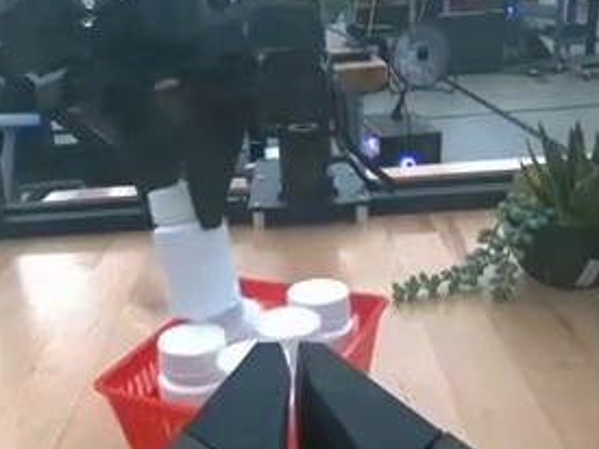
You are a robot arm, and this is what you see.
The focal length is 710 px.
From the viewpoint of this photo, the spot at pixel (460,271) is five hundred eighty-three millimetres away.
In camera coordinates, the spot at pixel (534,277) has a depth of five hundred seventy-six millimetres.
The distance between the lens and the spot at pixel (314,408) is eighty-four millimetres.
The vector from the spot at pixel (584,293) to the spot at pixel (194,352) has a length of three hundred forty-nine millimetres.
